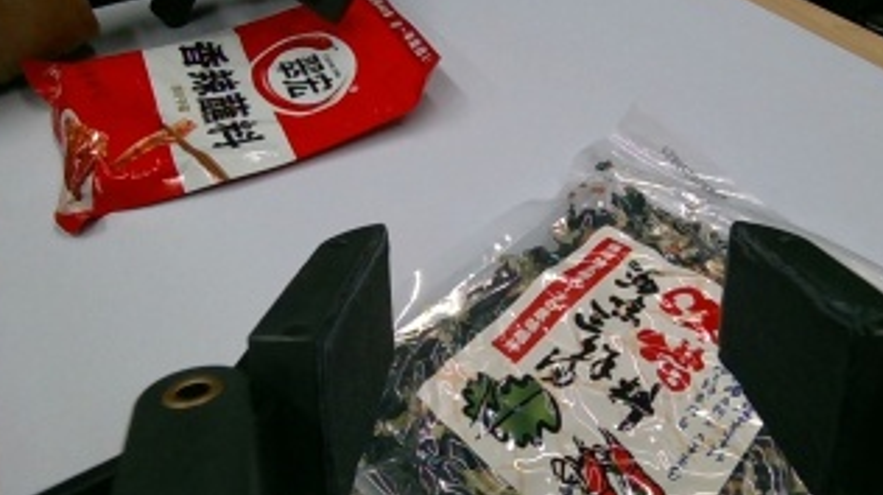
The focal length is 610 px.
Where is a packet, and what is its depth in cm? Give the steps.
Position in the image: (185, 116)
Edge pixels: (58, 146), (427, 41)
Apparent span = √((427 - 58)² + (146 - 41)²) = 384 px
True span ≈ 20.7 cm
Depth = focal length · true span / apparent span = 610 · 20.7 / 384 = 32.9 cm
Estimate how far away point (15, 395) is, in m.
0.239
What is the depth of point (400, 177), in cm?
32.3
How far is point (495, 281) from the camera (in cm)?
25.7
